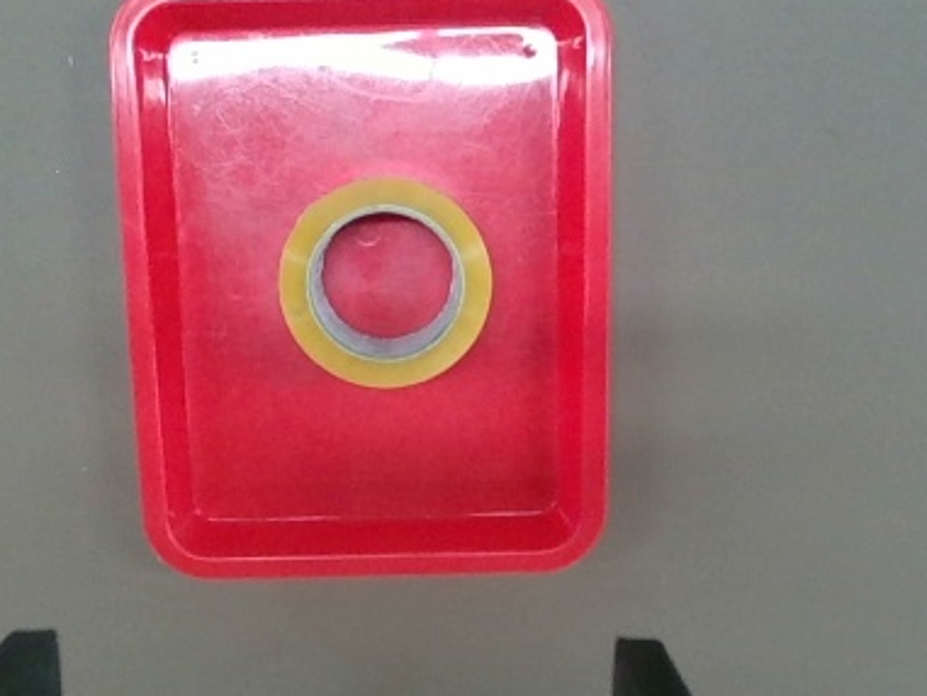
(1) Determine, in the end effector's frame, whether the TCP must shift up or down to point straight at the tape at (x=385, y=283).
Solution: Up
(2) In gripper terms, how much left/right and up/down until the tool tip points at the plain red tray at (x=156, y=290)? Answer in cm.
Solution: 12.5 centimeters to the left, 3.3 centimeters up
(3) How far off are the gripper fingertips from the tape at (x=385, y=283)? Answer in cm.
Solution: Roughly 38.7 centimeters
